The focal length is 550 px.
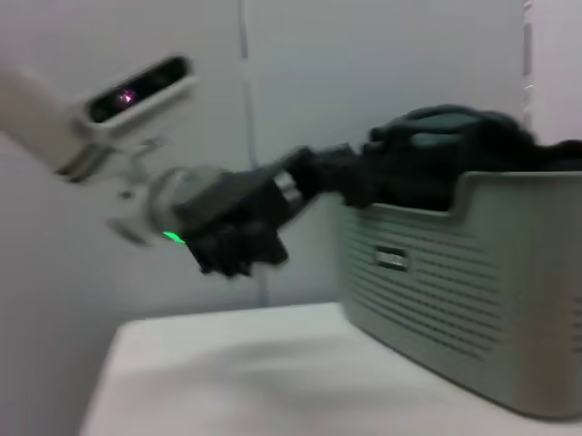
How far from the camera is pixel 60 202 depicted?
699 mm

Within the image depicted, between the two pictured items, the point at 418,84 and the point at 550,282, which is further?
the point at 418,84

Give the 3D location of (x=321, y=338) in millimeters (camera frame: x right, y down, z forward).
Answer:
(28, 133, 616)

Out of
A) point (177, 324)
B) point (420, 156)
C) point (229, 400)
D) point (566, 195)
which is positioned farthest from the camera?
point (177, 324)

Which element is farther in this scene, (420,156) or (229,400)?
(420,156)

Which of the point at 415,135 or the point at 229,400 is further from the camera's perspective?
the point at 415,135

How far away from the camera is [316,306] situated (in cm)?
73.7

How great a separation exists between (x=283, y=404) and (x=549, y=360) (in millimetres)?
211

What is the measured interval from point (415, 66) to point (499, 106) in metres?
0.134

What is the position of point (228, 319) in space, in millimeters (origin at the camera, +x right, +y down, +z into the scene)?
(-85, 125, 691)

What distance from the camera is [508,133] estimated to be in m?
0.407

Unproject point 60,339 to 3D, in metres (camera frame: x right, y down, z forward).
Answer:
(-0.306, 0.156, 0.721)

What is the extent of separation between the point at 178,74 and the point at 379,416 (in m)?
0.306

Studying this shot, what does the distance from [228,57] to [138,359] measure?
0.384m

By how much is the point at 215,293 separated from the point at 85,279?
0.168 m

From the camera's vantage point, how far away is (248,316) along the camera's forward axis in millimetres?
702

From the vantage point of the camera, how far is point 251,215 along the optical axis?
16.00 inches

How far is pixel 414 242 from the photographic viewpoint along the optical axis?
0.502m

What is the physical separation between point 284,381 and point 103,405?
156mm

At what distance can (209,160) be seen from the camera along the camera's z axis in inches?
28.44

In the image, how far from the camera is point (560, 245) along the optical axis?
39.6 cm

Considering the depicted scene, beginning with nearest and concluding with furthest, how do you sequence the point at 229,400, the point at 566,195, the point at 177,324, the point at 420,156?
the point at 566,195 → the point at 229,400 → the point at 420,156 → the point at 177,324

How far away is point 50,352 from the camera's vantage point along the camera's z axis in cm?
72.1
